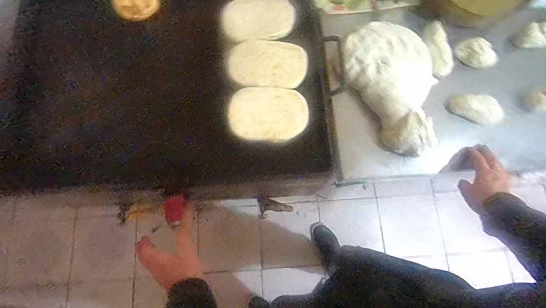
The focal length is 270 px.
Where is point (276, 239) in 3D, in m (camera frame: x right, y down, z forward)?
(0.020, 0.436, 1.405)

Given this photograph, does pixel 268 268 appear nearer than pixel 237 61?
No

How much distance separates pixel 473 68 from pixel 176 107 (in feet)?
2.754

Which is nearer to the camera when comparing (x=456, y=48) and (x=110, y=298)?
(x=456, y=48)

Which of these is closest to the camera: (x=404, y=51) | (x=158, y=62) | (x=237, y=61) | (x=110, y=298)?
(x=237, y=61)

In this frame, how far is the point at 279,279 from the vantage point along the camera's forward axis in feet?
4.451

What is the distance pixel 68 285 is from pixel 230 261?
2.496 feet

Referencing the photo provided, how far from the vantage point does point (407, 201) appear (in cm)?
145.8

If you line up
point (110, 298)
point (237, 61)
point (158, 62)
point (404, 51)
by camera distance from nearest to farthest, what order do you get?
point (237, 61), point (404, 51), point (158, 62), point (110, 298)

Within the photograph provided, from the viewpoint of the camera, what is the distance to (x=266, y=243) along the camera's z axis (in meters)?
1.400

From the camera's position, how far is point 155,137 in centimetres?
89.1

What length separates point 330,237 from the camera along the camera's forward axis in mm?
1404

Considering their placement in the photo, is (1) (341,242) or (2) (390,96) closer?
(2) (390,96)

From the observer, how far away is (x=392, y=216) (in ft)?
4.811

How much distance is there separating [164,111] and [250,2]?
431 mm

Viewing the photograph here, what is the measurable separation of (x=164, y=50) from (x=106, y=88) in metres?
0.200

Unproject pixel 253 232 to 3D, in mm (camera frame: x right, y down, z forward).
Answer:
(-98, 400, 1402)

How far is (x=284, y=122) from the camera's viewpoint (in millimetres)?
556

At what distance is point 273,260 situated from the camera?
4.537ft

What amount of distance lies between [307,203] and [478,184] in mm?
913

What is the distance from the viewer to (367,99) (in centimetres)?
64.2

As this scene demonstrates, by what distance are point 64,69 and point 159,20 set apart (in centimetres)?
28.2

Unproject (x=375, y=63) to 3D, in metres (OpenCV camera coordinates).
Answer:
(0.233, -0.207, 0.626)
